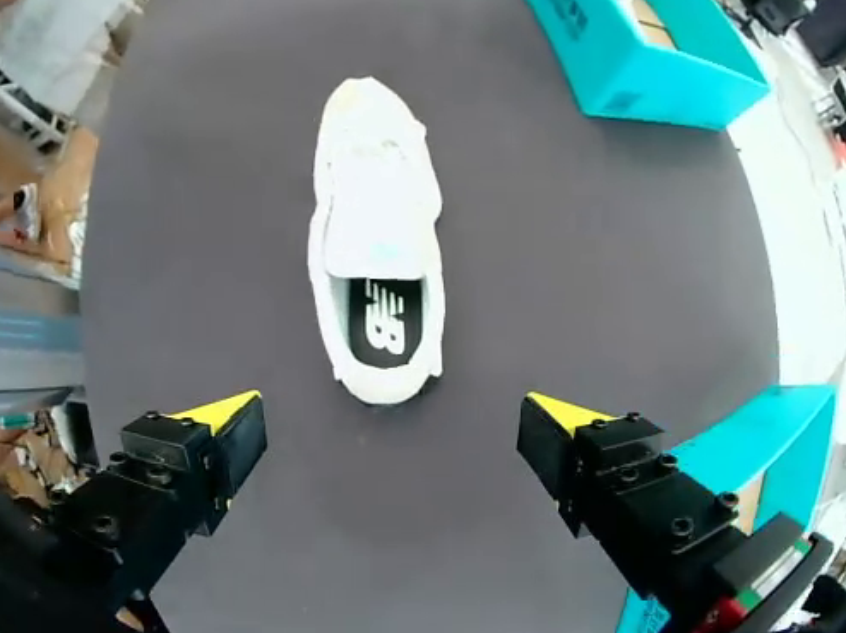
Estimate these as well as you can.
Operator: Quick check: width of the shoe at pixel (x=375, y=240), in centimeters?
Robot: about 9.1 centimeters
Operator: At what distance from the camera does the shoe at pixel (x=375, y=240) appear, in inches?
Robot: about 9.3 inches
